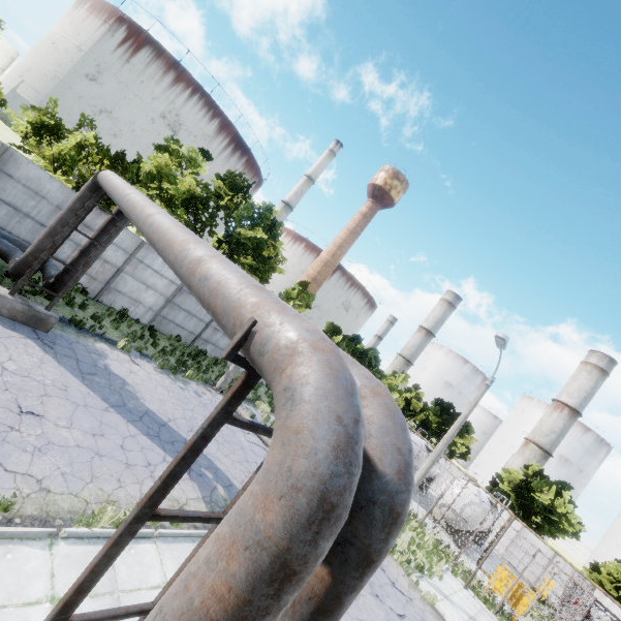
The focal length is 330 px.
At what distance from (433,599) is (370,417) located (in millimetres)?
15195

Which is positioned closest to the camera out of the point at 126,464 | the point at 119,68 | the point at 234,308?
the point at 234,308

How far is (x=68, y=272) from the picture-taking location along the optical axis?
10.7 m

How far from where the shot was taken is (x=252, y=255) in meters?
20.5

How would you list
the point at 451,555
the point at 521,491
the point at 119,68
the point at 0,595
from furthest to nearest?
the point at 119,68 > the point at 521,491 > the point at 451,555 > the point at 0,595

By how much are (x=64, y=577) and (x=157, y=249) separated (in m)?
5.28

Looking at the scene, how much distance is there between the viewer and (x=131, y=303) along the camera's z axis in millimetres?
17078

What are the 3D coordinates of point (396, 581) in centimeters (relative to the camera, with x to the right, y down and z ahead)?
(325, 1033, 1278)

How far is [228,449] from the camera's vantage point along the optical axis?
40.9 feet

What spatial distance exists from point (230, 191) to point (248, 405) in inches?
511

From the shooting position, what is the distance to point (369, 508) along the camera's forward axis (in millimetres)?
2505

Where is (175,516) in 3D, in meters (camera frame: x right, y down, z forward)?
(-1.20, 1.82, 2.95)

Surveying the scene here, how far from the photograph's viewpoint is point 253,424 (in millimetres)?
3072

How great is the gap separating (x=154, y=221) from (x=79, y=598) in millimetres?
4405

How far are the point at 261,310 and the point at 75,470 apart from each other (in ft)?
23.3

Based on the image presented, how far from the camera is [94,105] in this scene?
6220 cm

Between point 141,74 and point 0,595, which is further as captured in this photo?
point 141,74

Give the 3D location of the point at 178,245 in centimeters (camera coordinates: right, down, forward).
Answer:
(-166, -82, 412)

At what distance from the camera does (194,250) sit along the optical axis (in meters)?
3.86

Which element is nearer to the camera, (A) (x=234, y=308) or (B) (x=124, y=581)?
(A) (x=234, y=308)

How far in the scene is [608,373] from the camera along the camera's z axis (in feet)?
236

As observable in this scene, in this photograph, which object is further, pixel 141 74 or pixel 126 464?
pixel 141 74

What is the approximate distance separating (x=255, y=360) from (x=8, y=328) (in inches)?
428
